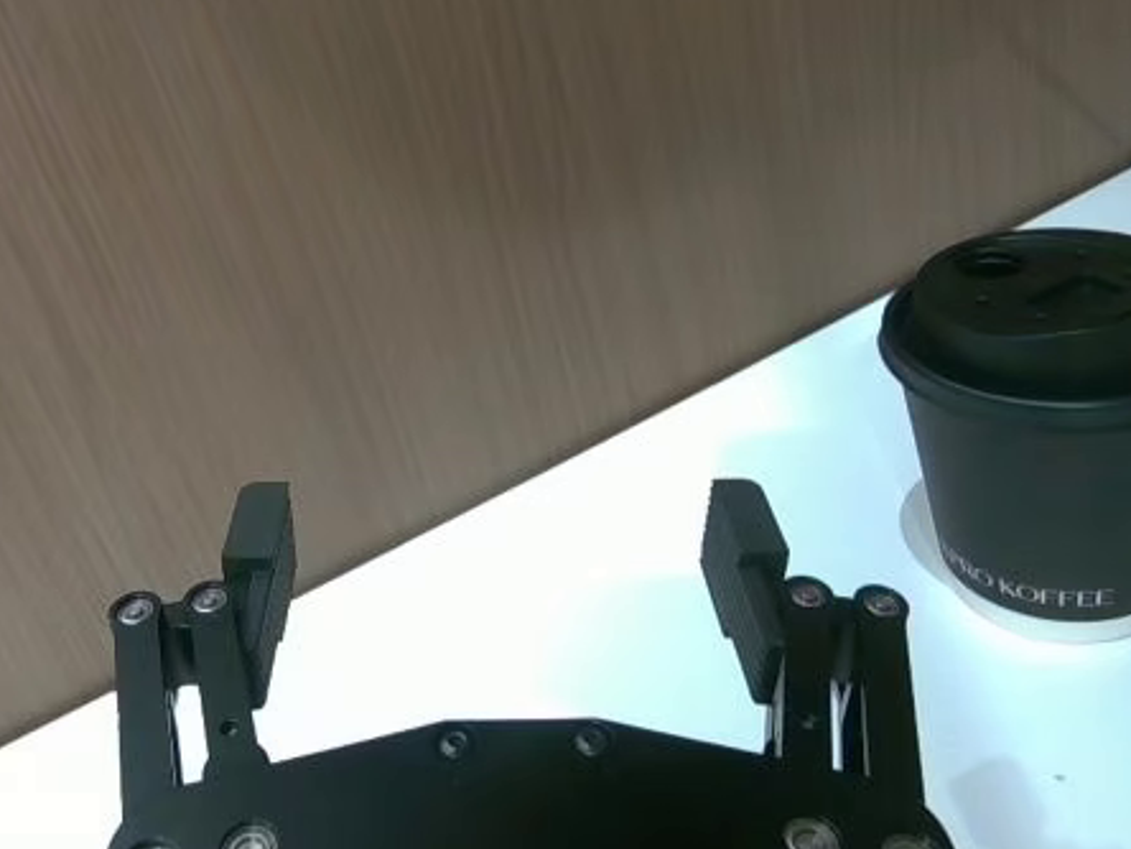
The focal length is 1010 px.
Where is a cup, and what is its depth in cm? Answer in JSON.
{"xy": [1066, 432], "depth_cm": 25.3}
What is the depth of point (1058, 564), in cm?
28.1
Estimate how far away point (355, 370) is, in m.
0.40
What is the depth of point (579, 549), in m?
0.40
